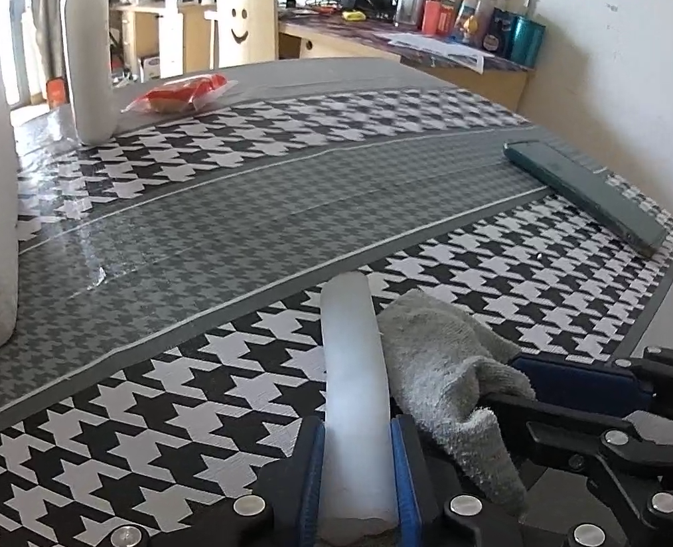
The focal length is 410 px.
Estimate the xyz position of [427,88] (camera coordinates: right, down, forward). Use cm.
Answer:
(11.6, -24.7, 49.4)

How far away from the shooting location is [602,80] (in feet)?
2.79

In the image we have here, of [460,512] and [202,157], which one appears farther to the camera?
[202,157]

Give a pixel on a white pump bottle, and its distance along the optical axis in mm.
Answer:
(86, 40), 231 mm

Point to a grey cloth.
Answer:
(446,372)

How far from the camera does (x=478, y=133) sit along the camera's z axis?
38.6 cm

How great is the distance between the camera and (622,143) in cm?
87.5

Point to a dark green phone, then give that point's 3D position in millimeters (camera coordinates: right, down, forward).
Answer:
[585, 189], at (212, -78, 301)

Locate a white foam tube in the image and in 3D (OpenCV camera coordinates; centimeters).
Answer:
(353, 385), at (0.5, 3.5, 12.6)

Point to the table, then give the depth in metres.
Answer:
(219,206), 0.229 metres

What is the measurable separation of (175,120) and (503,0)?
1116 mm

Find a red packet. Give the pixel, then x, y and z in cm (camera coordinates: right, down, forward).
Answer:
(179,96), at (-14.2, -16.3, 32.8)

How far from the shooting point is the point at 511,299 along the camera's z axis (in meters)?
0.20

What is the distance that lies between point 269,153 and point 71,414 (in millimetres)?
220

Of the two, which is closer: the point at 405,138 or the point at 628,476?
the point at 628,476

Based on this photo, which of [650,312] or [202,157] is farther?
[202,157]

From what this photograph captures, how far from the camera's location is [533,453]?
101 mm

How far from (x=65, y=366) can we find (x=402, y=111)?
1.231 feet

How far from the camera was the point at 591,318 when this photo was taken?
0.19 meters

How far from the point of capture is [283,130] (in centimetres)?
32.0

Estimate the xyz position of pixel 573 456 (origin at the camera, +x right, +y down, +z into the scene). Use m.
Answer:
(0.065, 0.049, 0.091)

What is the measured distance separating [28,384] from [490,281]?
8.85 inches

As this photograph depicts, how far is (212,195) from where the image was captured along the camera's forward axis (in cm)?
23.6
